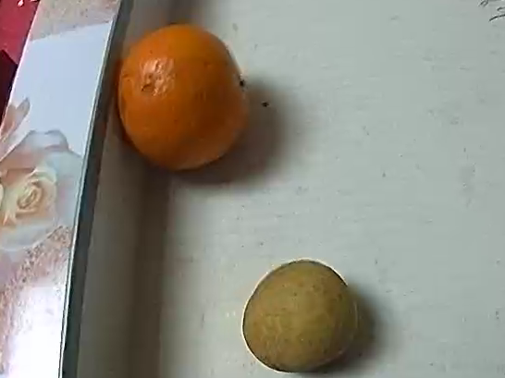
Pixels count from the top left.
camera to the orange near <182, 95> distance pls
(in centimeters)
13.3 centimeters

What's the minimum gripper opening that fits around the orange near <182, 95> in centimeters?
3.3 centimeters

